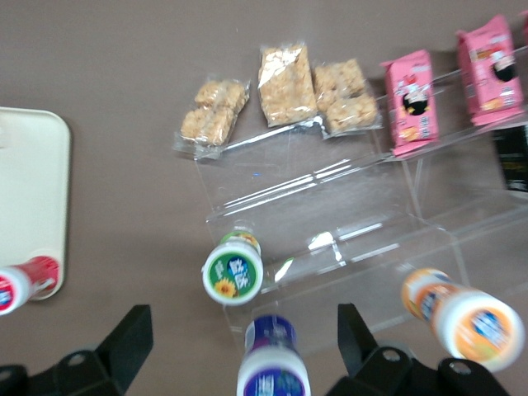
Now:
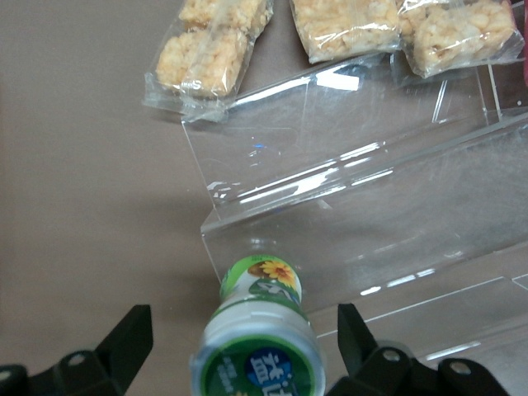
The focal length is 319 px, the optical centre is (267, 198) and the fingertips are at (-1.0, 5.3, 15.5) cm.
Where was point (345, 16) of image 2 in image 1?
[288, 102]
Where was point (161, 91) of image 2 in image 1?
[183, 141]
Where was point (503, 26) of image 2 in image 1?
[370, 110]
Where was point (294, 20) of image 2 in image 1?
[261, 102]
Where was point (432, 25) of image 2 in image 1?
[334, 108]
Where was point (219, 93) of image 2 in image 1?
[217, 143]
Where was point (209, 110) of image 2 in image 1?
[211, 152]
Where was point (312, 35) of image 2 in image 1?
[269, 112]
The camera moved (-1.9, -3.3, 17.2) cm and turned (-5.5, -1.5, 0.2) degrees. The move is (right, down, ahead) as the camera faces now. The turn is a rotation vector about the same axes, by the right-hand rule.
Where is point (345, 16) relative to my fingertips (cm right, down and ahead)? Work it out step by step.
Match in image 1: (288, 102)
Lens distortion: small
With the camera's turn undone = (288, 102) rotated by (5.5, 1.5, -0.2) degrees = (297, 67)
Disparity in y = 67 - 16 = 51 px
Pixels from centre = 67 - 198 = -131 px
Depth = (focal length * move down - pixels from centre * move ahead) / disparity = (319 * (-3.3) - (-131) * 17.2) / 51 = (-1052.7 - (-2253.2)) / 51 = 1200.5 / 51 = 23.5 cm
Right of the camera = (x - centre x) * depth / focal length = (345 - 267) * 23.5 / 319 = 5.7 cm
Down from the camera = (y - centre y) * depth / focal length = (16 - 198) * 23.5 / 319 = -13.4 cm
Offset = (right, down, depth) - fingertips = (5.7, -13.4, 23.5) - (-1.0, 5.3, 15.5) = (6.7, -18.7, 8.0) cm
Between the fingers? no
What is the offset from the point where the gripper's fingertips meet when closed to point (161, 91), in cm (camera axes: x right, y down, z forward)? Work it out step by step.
Match in image 1: (183, 141)
Lens distortion: small
With the camera's turn undone = (183, 141) rotated by (5.5, 1.5, -0.2) degrees = (190, 110)
Disparity in x = 190 - 161 = 29 px
Pixels from centre = 190 - 267 = -77 px
Depth = (focal length * move right - pixels from centre * move ahead) / disparity = (319 * (-1.9) - (-77) * 17.2) / 29 = (-606.1 - (-1324.4)) / 29 = 718.3 / 29 = 24.8 cm
Right of the camera: about -8.4 cm
Down from the camera: about -8.5 cm
Offset = (right, down, depth) - fingertips = (-8.4, -8.5, 24.8) - (-1.0, 5.3, 15.5) = (-7.4, -13.8, 9.3) cm
Between the fingers? no
